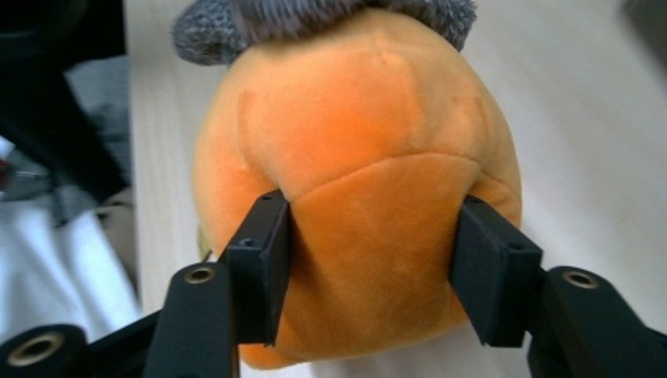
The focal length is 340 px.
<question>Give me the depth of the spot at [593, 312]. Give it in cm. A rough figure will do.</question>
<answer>6 cm</answer>
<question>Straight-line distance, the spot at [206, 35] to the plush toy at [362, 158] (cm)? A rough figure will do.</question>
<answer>10 cm</answer>
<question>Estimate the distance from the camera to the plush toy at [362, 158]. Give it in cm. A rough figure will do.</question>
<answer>8 cm</answer>
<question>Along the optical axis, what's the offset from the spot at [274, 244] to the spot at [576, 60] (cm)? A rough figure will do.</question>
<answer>15 cm</answer>
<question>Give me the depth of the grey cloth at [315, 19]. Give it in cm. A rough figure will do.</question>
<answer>9 cm</answer>
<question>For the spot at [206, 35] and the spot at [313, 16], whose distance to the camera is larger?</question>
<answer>the spot at [206, 35]</answer>
